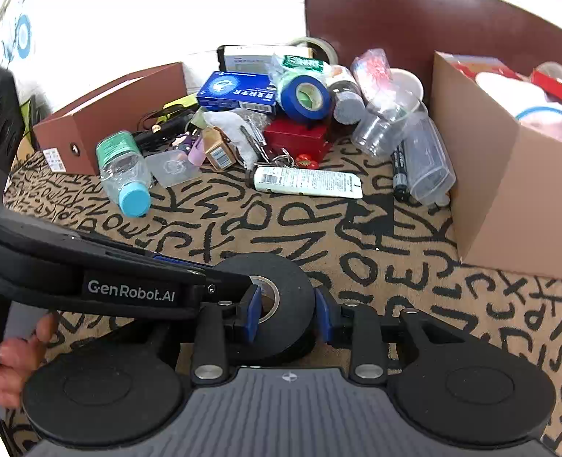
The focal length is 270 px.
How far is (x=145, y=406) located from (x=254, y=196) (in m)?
0.226

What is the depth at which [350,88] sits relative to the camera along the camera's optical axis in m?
0.290

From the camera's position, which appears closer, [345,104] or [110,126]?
[345,104]

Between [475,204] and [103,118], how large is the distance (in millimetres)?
469

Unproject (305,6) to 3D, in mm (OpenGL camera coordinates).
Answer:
(35, 354, -326)

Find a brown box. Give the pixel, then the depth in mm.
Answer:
(110, 114), 336 mm

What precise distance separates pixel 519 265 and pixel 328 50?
1.197 feet

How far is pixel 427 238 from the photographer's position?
0.648ft

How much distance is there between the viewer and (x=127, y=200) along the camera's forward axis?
0.719 feet

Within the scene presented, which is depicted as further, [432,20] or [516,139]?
[432,20]

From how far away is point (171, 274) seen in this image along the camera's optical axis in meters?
0.088

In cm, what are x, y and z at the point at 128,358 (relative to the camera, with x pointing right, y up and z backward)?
(-4.0, -3.3, -5.6)

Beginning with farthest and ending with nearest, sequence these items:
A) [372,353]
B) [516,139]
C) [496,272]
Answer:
[496,272]
[516,139]
[372,353]

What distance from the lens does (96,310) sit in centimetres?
6.6

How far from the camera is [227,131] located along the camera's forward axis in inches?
10.96

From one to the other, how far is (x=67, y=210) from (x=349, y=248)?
1.154 ft

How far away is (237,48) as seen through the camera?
29.7cm

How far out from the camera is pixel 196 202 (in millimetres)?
262
